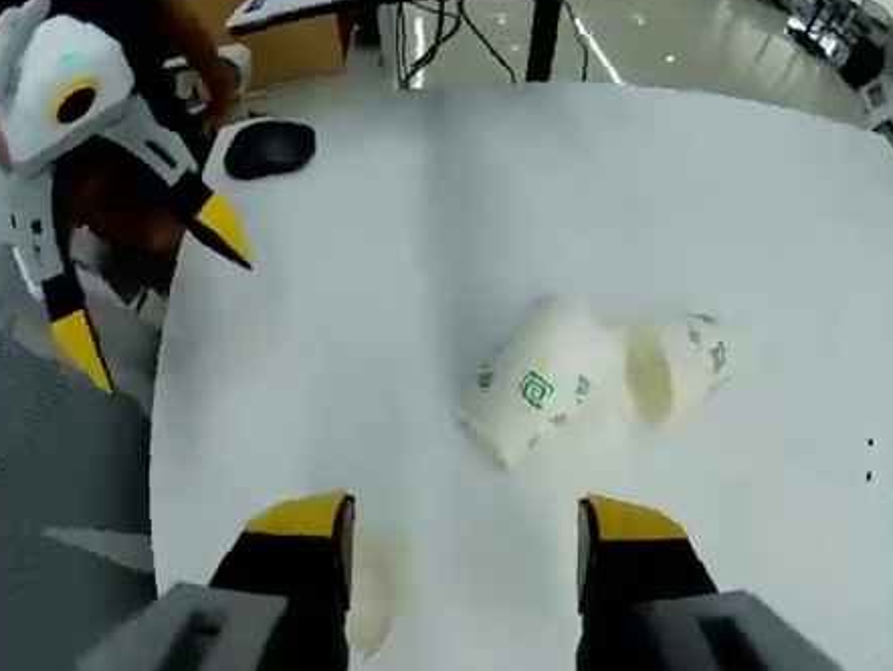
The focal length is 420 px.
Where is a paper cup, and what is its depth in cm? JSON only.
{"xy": [548, 372], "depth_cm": 21.9}
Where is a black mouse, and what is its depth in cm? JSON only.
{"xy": [269, 148], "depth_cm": 36.5}
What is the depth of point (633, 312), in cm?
30.7
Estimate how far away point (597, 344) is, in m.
0.23
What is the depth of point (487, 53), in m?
1.72
